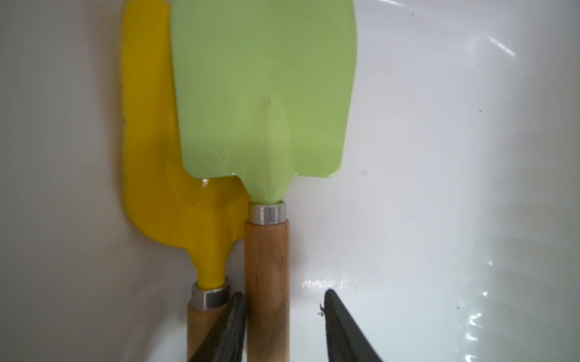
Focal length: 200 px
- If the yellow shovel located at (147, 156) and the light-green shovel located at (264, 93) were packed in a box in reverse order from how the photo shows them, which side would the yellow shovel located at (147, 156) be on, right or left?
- right
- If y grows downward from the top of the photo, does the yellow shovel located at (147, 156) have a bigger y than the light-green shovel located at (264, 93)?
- yes
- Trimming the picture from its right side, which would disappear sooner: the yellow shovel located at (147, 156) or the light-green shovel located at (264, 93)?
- the light-green shovel
